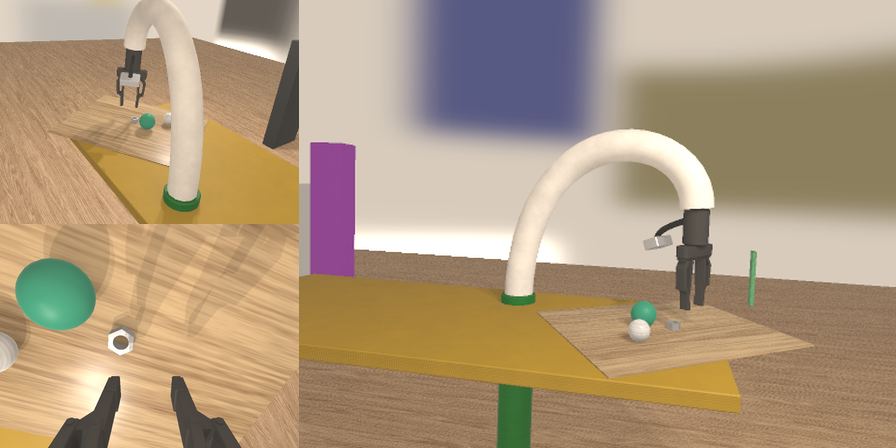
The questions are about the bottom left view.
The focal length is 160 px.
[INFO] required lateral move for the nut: Left
